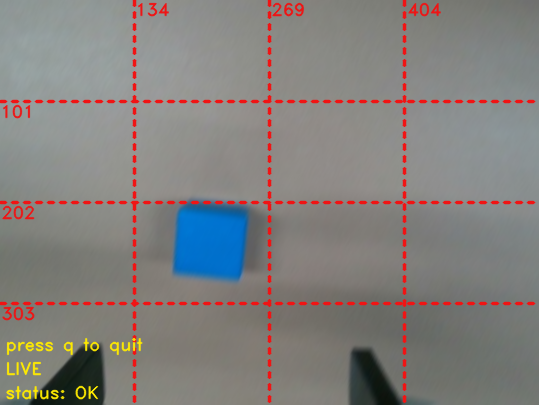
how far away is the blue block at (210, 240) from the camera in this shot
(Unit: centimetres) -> 30.3
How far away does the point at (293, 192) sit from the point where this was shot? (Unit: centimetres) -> 34.6
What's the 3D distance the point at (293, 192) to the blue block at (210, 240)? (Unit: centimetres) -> 8.3
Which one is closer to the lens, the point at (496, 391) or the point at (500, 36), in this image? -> point at (500, 36)
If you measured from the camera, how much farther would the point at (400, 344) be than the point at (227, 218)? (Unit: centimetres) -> 6.9
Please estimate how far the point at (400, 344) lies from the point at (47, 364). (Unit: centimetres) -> 31.3
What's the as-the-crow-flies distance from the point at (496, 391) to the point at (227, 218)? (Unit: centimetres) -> 29.6
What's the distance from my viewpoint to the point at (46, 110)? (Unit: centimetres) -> 32.9
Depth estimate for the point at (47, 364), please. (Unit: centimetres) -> 36.5
